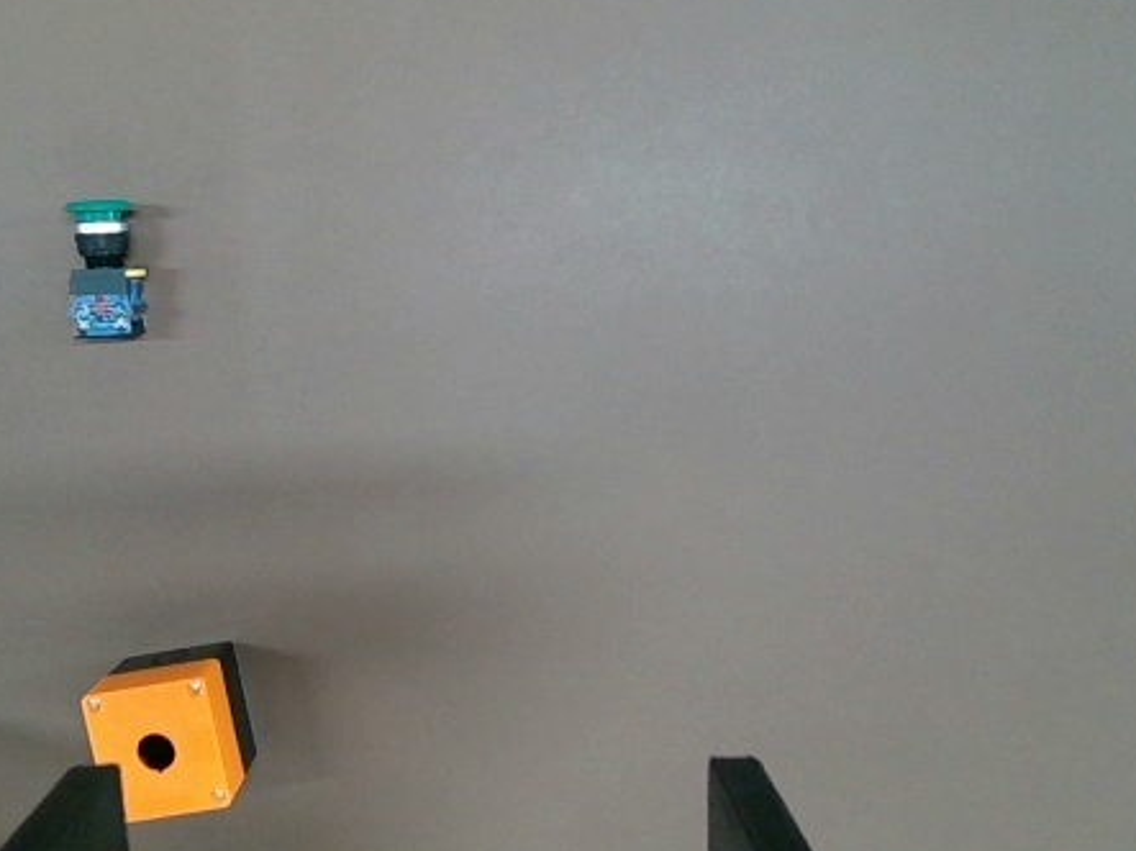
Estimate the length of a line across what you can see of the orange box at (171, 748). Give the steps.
Physical span ≈ 8.8 cm
Opposite edges: (153, 662), (185, 816)
Span in the image = √((185 - 153)² + (816 - 662)²) = 157 px
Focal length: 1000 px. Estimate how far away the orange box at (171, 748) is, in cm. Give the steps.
Depth = focal length × physical span / span in the image = 1000 × 8.8 / 157 = 56.1 cm
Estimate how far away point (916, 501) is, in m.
0.600
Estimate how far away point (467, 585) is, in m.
0.611
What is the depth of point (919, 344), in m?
0.589
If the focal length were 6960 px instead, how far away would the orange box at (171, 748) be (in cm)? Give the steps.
Depth = focal length × physical span / span in the image = 6960 × 8.8 / 157 = 390.1 cm
